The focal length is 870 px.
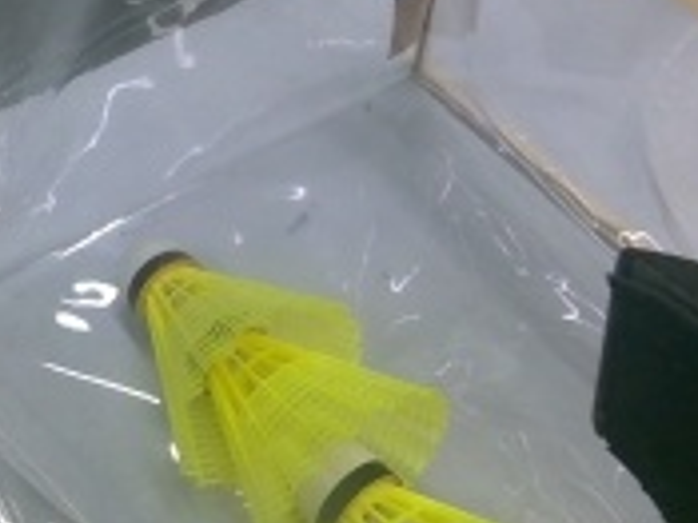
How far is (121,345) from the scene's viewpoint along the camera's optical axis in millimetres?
284

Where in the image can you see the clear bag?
(185, 101)

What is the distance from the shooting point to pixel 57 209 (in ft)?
1.02

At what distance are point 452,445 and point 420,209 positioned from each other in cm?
8.9

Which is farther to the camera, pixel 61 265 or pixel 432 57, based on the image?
pixel 432 57

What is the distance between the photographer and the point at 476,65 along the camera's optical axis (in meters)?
0.36

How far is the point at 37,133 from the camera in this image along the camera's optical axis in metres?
0.33

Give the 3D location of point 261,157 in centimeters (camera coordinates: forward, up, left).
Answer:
(33.2, 4.0, 3.4)

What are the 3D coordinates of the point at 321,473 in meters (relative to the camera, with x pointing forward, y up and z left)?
(0.237, -0.057, 0.008)

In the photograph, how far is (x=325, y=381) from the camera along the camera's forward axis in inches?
9.45

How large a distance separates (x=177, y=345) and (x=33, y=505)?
0.07 meters

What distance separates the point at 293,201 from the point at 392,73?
0.249ft

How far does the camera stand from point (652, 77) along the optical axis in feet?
1.21

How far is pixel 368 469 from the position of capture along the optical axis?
238 mm

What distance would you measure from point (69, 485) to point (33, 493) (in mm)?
11

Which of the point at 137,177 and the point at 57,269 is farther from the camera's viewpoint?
the point at 137,177

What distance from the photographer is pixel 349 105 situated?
0.35 metres

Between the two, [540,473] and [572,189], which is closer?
[540,473]
